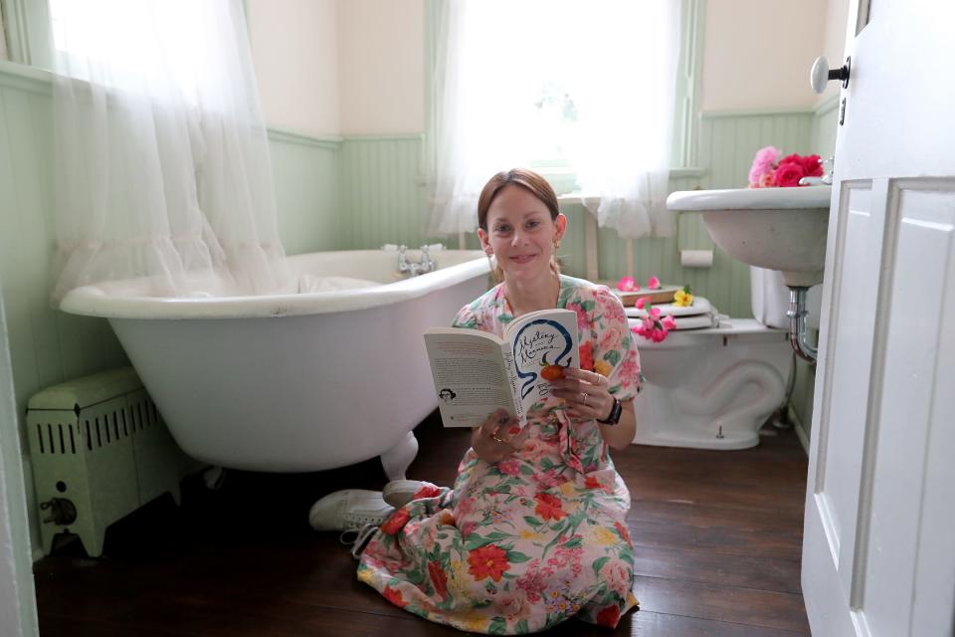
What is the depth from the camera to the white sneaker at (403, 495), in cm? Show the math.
Edge pixels: (389, 505), (424, 481)
True size across the view ~ 10.3 cm
Size in the image = sqrt((424 - 389)**2 + (505 - 481)**2) = 42 px
Focal length ~ 690 px
Distance from the camera = focal length * true size / size in the image = 690 * 10.3 / 42 = 169.2 cm
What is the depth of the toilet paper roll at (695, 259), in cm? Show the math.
Edge pixels: (680, 258), (713, 259)
True size across the view ~ 13.6 cm
Size in the image = sqrt((713 - 680)**2 + (259 - 258)**2) = 33 px
Distance from the camera = focal length * true size / size in the image = 690 * 13.6 / 33 = 284.4 cm
